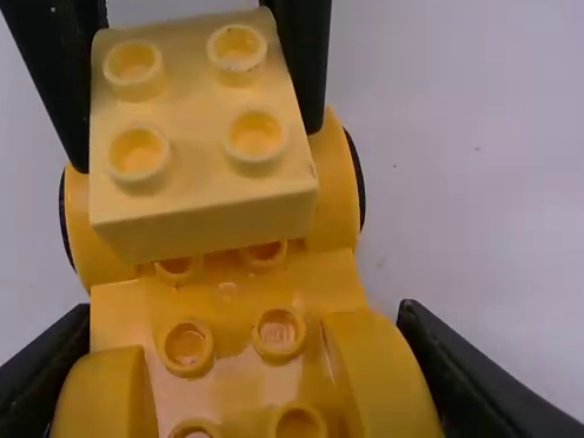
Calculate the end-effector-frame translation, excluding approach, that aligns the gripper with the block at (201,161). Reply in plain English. I'd say 0.7cm left and 4.3cm up.
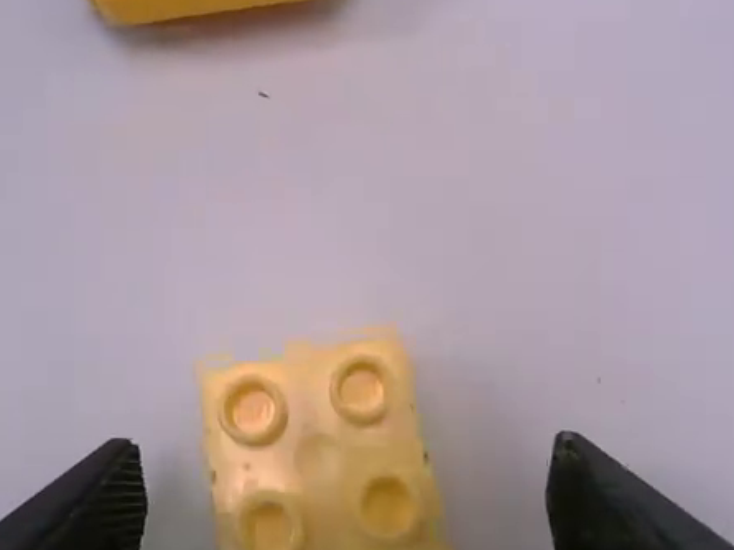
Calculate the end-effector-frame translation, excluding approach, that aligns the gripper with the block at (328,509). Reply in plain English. I'd say 0.2cm left and 0.1cm down.
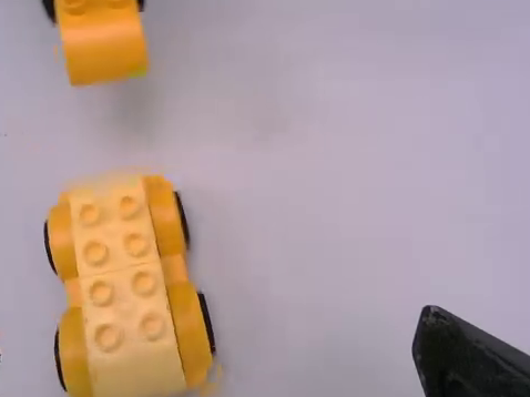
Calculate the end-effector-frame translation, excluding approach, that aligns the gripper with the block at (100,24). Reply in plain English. I'd say 4.0cm left and 5.2cm up.
